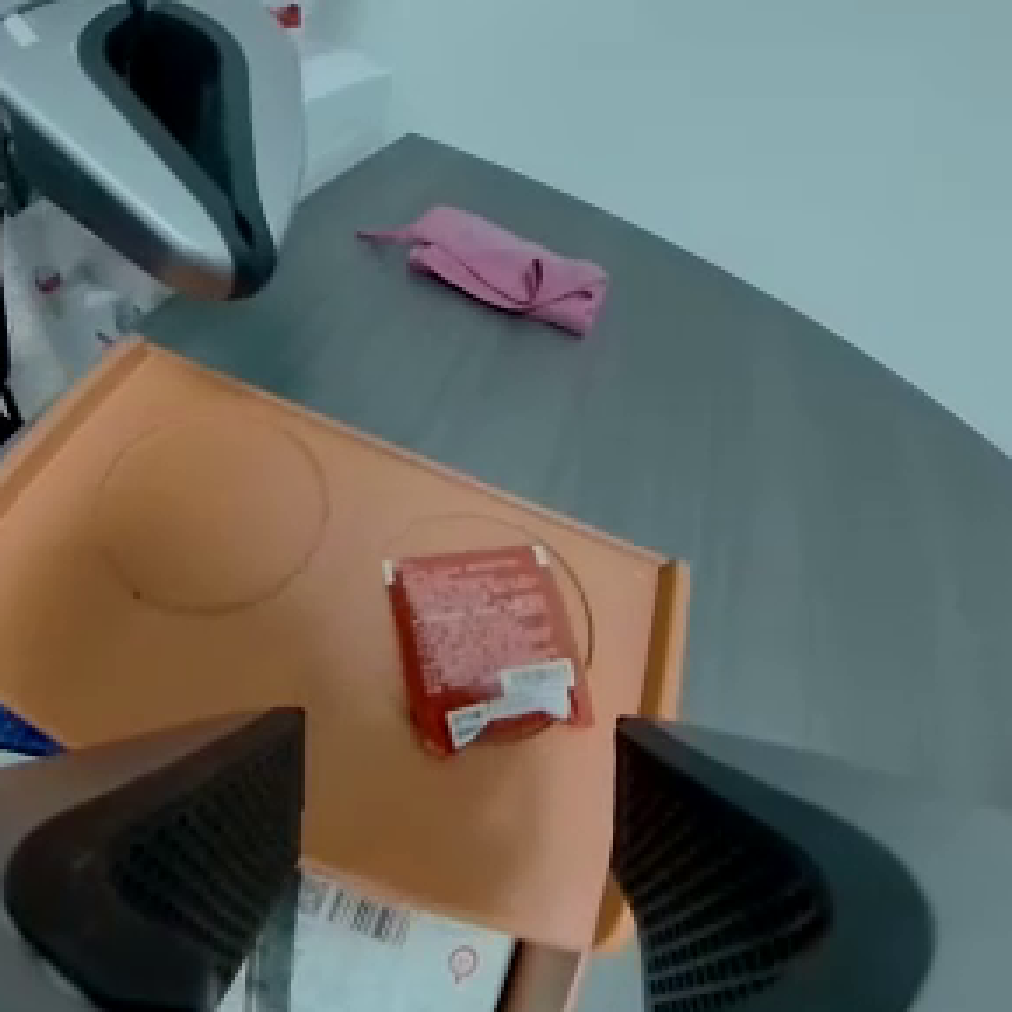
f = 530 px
### What does the packet measure across, in cm? Roughly is fine. Answer in a sentence.
It measures about 6 cm.

### Compute the depth of the packet in camera coordinates. I need it in cm. Roughly is fine. Tell me briefly.
16 cm or so.

